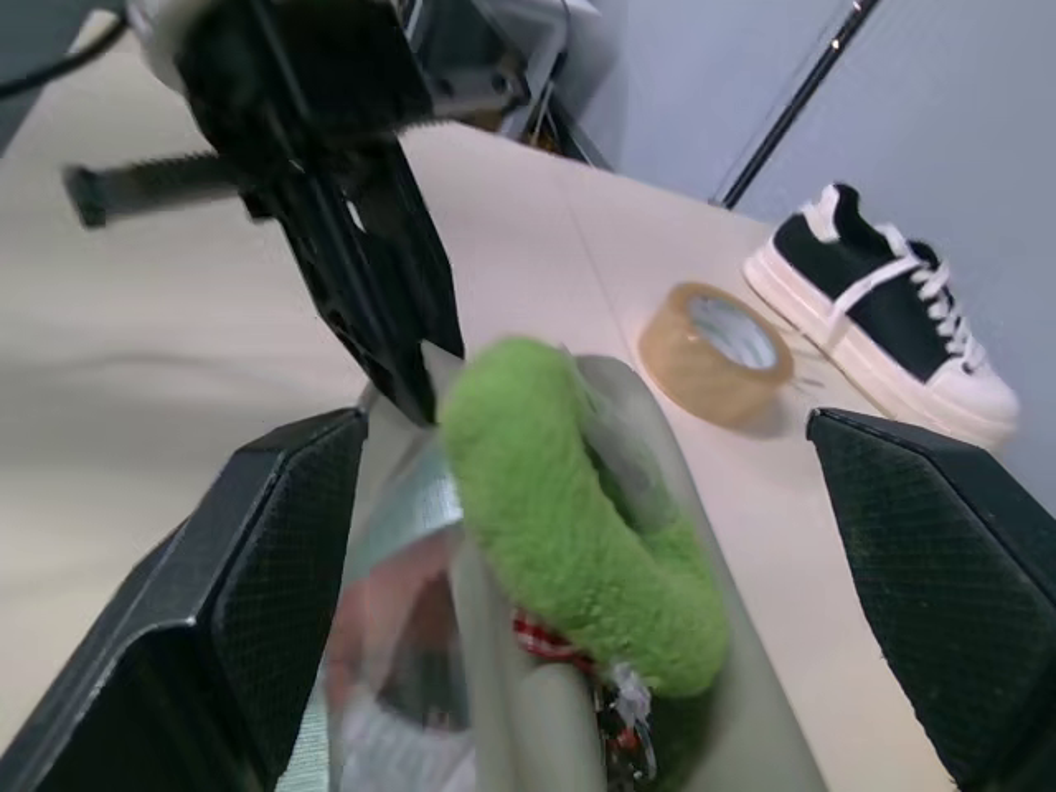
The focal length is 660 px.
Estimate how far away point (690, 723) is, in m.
0.11
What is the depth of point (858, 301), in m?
0.55
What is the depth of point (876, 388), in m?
0.55
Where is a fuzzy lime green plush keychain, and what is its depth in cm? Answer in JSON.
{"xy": [568, 512], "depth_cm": 9.2}
